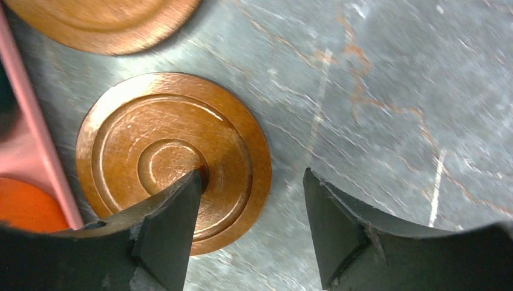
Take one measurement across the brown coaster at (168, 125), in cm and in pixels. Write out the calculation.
Actual span ≈ 11.1 cm
Opposite edges: (84, 120), (267, 195)
Span in the image = √((267 − 84)² + (195 − 120)²) = 198 px
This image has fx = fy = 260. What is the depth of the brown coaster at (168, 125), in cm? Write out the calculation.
Distance = focal length × actual span ÷ span in the image = 260 × 11.1 ÷ 198 = 14.6 cm
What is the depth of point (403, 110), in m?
0.144
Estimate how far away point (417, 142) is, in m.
0.150
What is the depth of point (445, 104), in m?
0.143
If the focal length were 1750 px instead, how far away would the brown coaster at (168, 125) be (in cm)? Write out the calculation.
Distance = focal length × actual span ÷ span in the image = 1750 × 11.1 ÷ 198 = 98.1 cm
